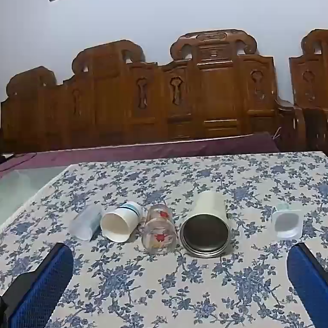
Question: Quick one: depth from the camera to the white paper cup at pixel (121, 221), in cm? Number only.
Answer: 52.3

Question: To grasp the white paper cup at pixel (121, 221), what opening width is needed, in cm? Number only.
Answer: 7.0

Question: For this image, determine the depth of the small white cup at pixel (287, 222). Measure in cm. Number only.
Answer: 47.1

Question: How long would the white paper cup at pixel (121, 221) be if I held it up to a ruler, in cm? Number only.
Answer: 9.8

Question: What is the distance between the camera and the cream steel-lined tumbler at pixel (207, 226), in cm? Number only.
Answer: 48.5

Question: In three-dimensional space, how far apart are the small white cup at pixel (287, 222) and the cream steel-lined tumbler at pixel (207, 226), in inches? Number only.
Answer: 6.1

